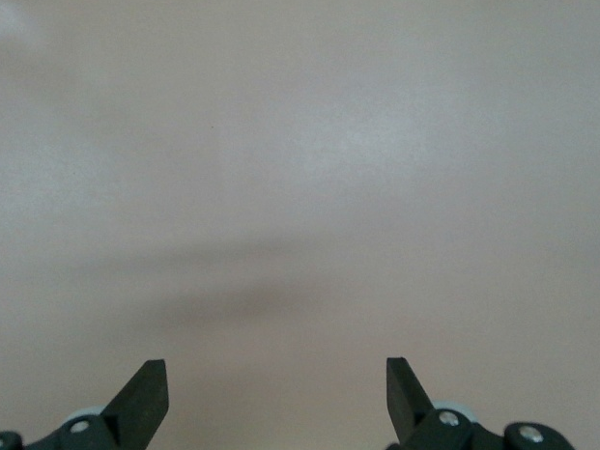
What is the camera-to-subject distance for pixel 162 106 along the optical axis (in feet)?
1.986

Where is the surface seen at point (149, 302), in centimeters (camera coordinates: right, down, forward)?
(-25.7, 13.3, 63.6)

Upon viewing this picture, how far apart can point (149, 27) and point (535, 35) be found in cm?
60.7

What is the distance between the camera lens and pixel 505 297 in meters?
0.616

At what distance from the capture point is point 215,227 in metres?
0.621

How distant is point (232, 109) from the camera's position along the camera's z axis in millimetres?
602

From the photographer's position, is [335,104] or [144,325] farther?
[144,325]

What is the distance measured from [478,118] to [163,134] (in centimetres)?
50.7

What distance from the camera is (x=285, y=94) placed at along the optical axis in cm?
59.7

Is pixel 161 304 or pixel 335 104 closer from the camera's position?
pixel 335 104

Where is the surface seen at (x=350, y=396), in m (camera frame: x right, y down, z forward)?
(0.087, 0.297, 0.641)

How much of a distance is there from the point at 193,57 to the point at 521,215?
58.7cm

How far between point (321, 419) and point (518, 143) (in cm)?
56.8

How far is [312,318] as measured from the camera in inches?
24.81

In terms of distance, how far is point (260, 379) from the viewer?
0.643 metres

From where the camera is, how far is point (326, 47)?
0.588 meters

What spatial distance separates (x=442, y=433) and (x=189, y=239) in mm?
571

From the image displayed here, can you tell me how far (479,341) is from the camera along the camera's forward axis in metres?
0.625

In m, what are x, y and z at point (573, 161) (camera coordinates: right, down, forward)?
(0.439, -0.102, 0.592)

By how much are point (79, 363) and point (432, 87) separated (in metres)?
0.756

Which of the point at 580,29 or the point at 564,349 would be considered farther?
the point at 564,349
